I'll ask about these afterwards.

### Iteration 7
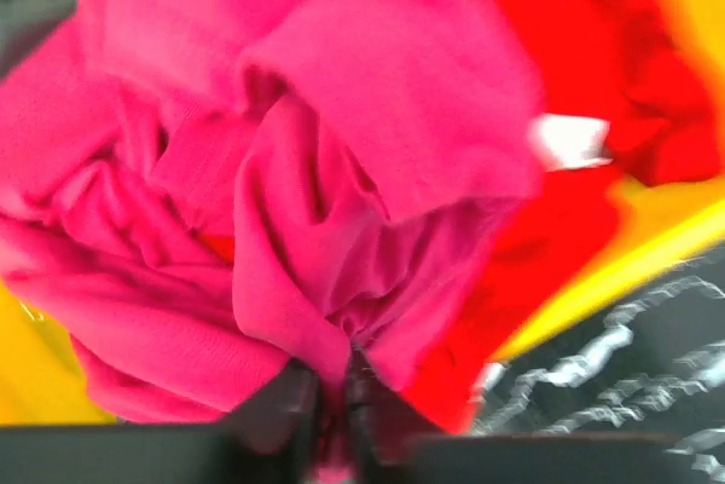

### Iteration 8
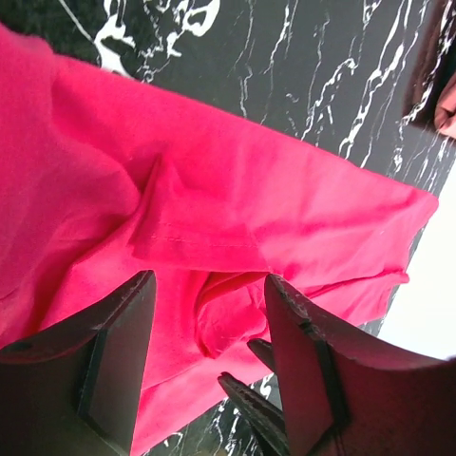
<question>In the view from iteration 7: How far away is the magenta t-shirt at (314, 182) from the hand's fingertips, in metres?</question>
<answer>About 0.054 m.</answer>
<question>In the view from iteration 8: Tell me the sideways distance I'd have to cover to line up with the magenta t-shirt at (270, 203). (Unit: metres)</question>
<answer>Close to 0.038 m right.</answer>
